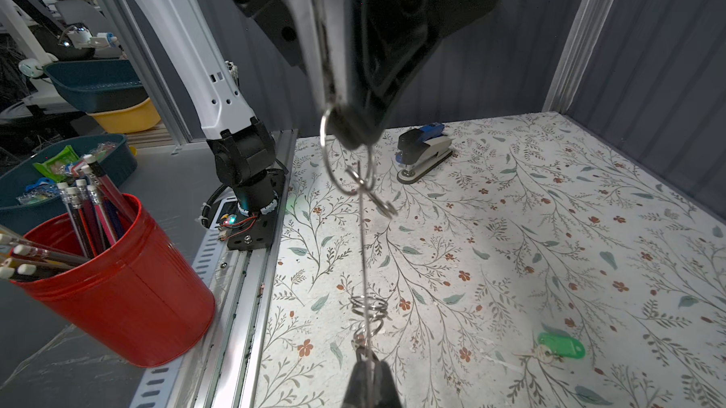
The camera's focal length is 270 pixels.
The side of the gripper that the red pencil cup at (x=135, y=297) is on is the left.
The side of the gripper that the green-tagged key at (x=566, y=346) is on is the right.
The depth at the green-tagged key at (x=566, y=346) is 307 mm.
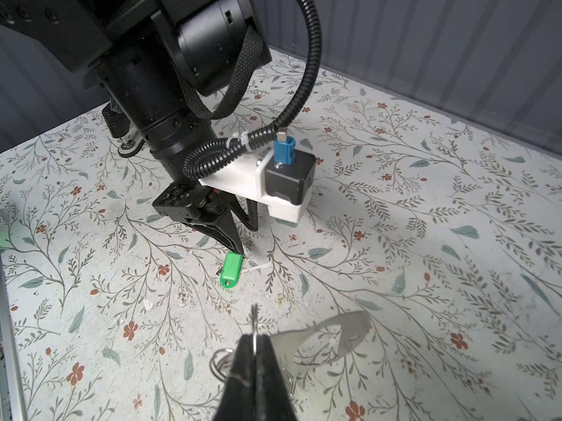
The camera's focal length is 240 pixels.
The side of the gripper that the green tag at (x=226, y=272) is on is the left.
The depth at the green tag at (x=226, y=272) is 306 mm.
